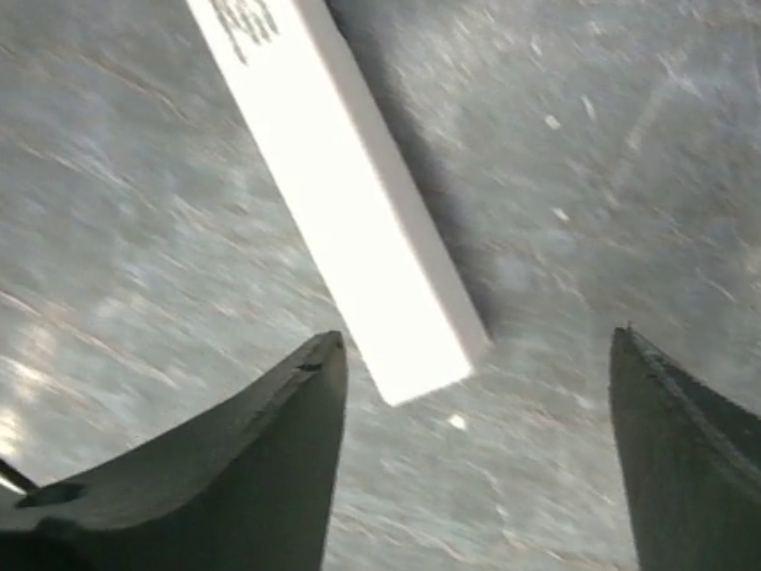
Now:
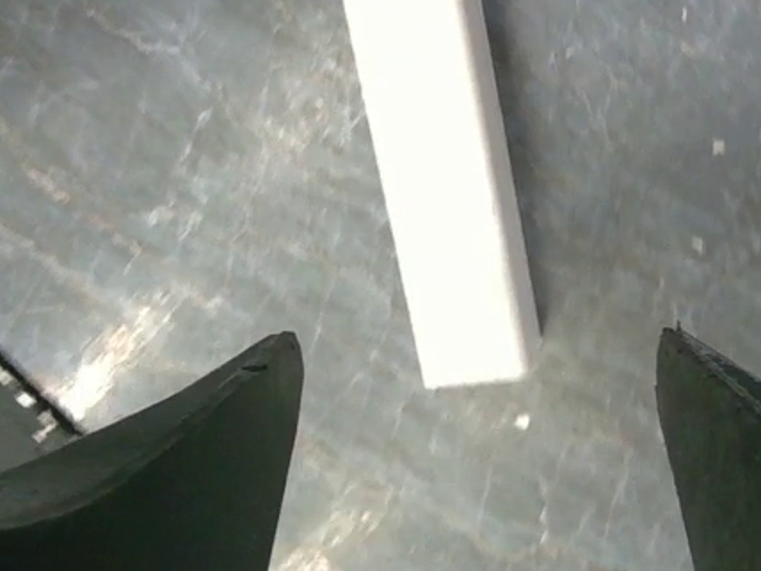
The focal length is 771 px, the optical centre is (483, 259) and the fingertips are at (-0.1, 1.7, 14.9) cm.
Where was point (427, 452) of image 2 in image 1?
[384, 473]
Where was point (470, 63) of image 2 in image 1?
[344, 103]
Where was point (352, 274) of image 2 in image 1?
[279, 319]
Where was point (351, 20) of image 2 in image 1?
[235, 93]
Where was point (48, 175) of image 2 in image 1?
[15, 294]
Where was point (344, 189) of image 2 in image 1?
[253, 243]
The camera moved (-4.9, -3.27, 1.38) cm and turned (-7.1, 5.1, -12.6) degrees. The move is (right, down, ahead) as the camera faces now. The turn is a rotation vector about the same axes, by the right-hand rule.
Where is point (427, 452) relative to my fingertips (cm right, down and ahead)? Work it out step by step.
Match in image 1: (384, 473)
Lens distortion: small
Corrected for the turn = (384, 473) rotated by (7.1, -5.1, 12.6) degrees = (283, 343)
Parallax in x = 283 - 427 = -144 px
Pixels from centre = 283 - 483 = -200 px
Depth = (focal length × move right - pixels from centre × move ahead) / parallax = (771 × (-4.9) - (-200) × 1.38) / (-144) = (-3777.9 - (-276)) / (-144) = -3501.9 / (-144) = 24.3 cm
Right of the camera = (x - centre x) × depth / focal length = (427 - 483) × 24.3 / 771 = -1.8 cm
Down from the camera = (y - centre y) × depth / focal length = (452 - 259) × 24.3 / 771 = 6.1 cm
From the fingertips = (right, down, depth) - fingertips = (-1.8, 6.1, 24.3) - (-0.1, 1.7, 14.9) = (-1.7, 4.4, 9.4) cm
If I closed now, would that point be between the fingertips? no
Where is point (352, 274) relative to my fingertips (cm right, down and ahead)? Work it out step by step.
Match in image 1: (279, 319)
Lens distortion: small
Corrected for the turn = (279, 319) rotated by (7.1, -5.1, 12.6) degrees = (206, 169)
Parallax in x = 206 - 352 = -146 px
Pixels from centre = 206 - 483 = -277 px
Depth = (focal length × move right - pixels from centre × move ahead) / parallax = (771 × (-4.9) - (-277) × 1.38) / (-146) = (-3777.9 - (-382.26)) / (-146) = -3395.64 / (-146) = 23.3 cm
Right of the camera = (x - centre x) × depth / focal length = (352 - 483) × 23.3 / 771 = -4.0 cm
Down from the camera = (y - centre y) × depth / focal length = (274 - 259) × 23.3 / 771 = 0.5 cm
From the fingertips = (right, down, depth) - fingertips = (-4.0, 0.5, 23.3) - (-0.1, 1.7, 14.9) = (-3.9, -1.2, 8.4) cm
If I closed now, would that point be between the fingertips? no
